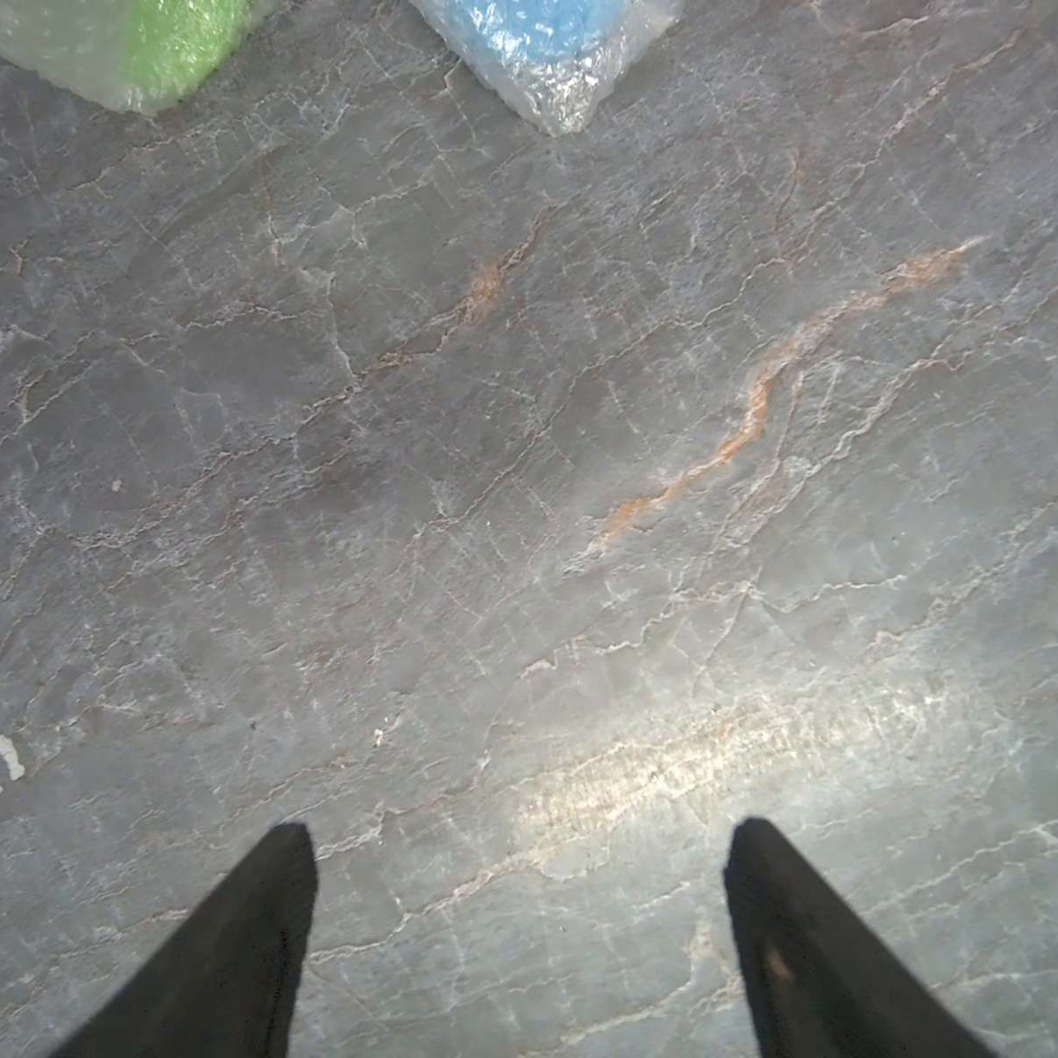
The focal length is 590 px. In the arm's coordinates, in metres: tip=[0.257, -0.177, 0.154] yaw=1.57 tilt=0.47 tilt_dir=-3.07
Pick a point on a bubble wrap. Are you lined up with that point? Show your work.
Bubble wrap: pixel (548, 53)
Where the gripper would land: (520, 655)
Offset right in the image ≈ 0.012 m
Offset up in the image ≈ 0.206 m
Image right, in the arm's axes = (cos(yaw), sin(yaw)) = (cos(1.57), sin(1.57)) = (0.001, 1.000)
Image up, in the arm's axes = (-sin(yaw), cos(yaw)) = (-1.000, 0.001)
Move = offset right * image right + offset up * image up = 0.012 * (0.001, 1.000) + 0.206 * (-1.000, 0.001) = (-0.206, 0.012) m
New position = tip + move = (0.257, -0.177) + (-0.206, 0.012) = (0.051, -0.165) m
Distance to move = sqrt((-0.206)^2 + 0.012^2) = 0.206 m
Lined up (within 0.02 m)? 0.206 >= 0.02, so no
